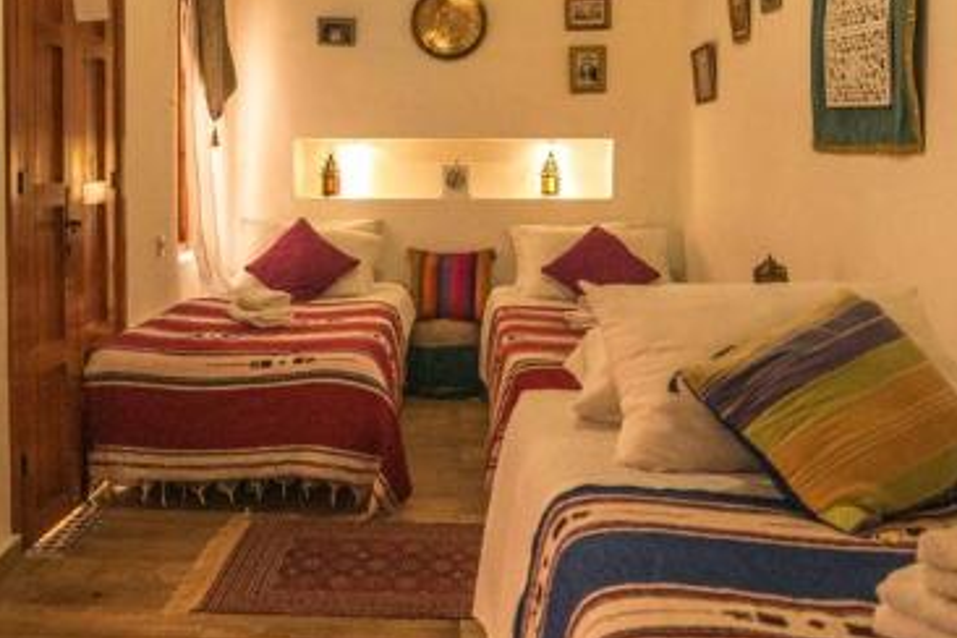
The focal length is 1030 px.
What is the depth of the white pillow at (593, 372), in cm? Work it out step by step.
Edge pixels: (588, 329), (606, 428)
Real span ≈ 22.2 cm
Span in the image = √((606 - 588)² + (428 - 329)²) = 101 px
Distance = focal length · real span / span in the image = 1030 · 22.2 / 101 = 226.4 cm
